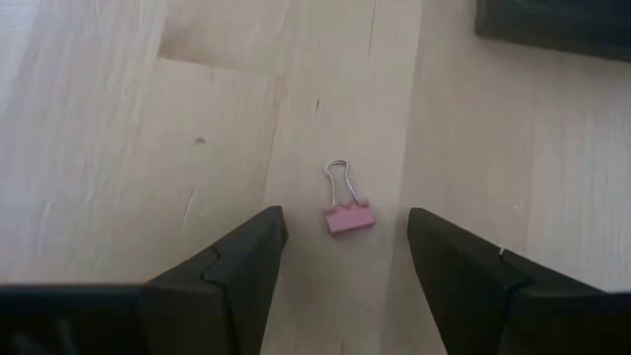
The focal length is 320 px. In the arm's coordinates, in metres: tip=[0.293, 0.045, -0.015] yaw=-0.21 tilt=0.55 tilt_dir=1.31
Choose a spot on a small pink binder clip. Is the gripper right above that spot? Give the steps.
Small pink binder clip: at (347, 213)
Going straight down, the gripper lands at: (345, 230)
Error right in the image ≈ 0.000 m
Error up in the image ≈ 0.006 m
Image right, in the arm's axes = (cos(yaw), sin(yaw)) = (cos(-0.21), sin(-0.21)) = (0.978, -0.208)
Image up, in the arm's axes = (-sin(yaw), cos(yaw)) = (0.208, 0.978)
Move = error right * image right + error up * image up = 0.000 * (0.978, -0.208) + 0.006 * (0.208, 0.978) = (0.001, 0.006) m
New position = tip + move = (0.293, 0.045) + (0.001, 0.006) = (0.294, 0.051) m
Length of the move = sqrt(0.001^2 + 0.006^2) = 0.006 m
Lined up (within 0.02 m)? 0.006 < 0.02, so yes
